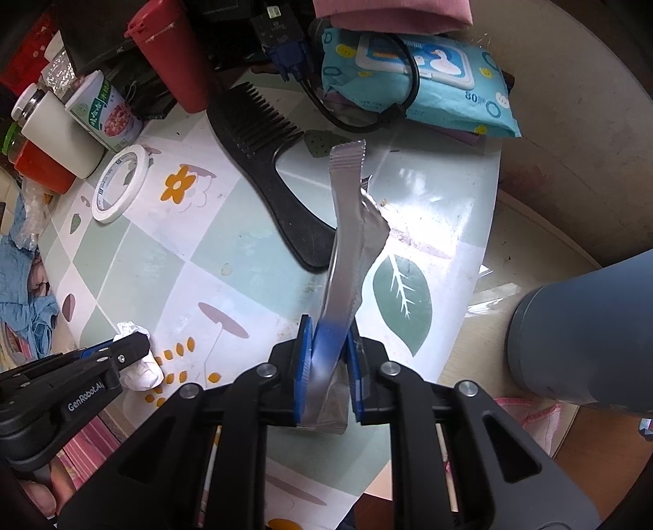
measured depth of the point at (297, 307) - 0.160 m.
the point at (204, 137) depth (from camera) - 0.214 m.
the point at (434, 68) range from camera - 0.137 m.
depth at the point at (320, 390) - 0.095 m.
depth reading for the point at (449, 227) - 0.162 m.
